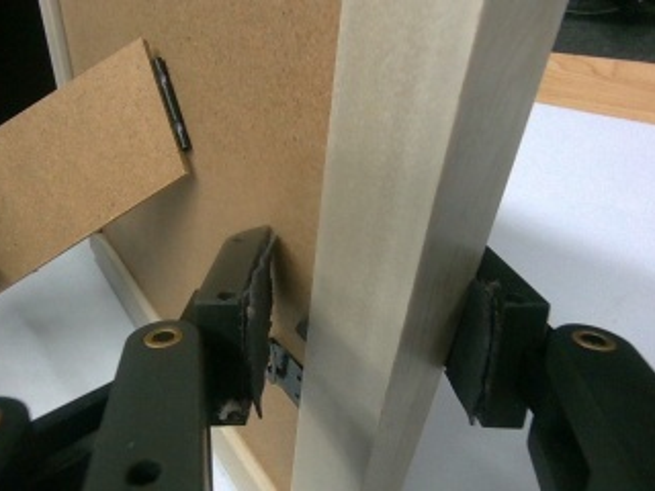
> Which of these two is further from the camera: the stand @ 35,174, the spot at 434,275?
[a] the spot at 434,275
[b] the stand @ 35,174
[b]
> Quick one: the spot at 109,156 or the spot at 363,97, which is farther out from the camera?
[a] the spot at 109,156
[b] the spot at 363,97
[a]
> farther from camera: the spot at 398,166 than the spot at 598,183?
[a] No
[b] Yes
[a]
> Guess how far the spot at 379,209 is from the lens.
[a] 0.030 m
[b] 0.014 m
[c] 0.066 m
[c]
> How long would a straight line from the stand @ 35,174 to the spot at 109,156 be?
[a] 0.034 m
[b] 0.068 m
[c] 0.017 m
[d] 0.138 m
[a]
